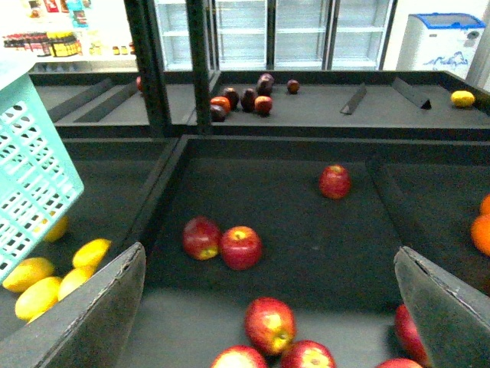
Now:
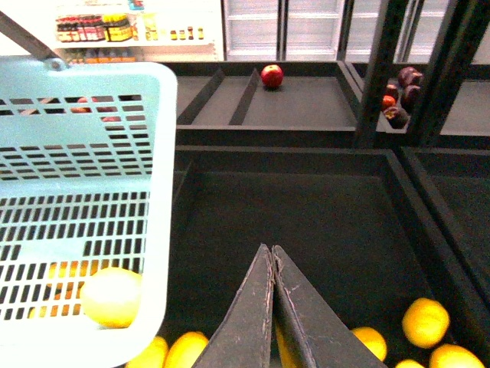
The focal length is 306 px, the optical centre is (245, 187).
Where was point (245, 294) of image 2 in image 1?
on the gripper
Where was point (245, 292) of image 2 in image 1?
on the gripper
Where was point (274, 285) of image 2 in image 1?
on the gripper
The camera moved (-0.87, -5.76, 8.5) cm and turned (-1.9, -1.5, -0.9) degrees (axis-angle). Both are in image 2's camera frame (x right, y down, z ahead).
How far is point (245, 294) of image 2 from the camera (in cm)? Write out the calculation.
In image 1: it moves with the camera, so can't triangulate
Depth ≈ 7.4 cm
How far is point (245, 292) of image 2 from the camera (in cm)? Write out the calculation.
In image 1: it moves with the camera, so can't triangulate
Depth ≈ 7.5 cm
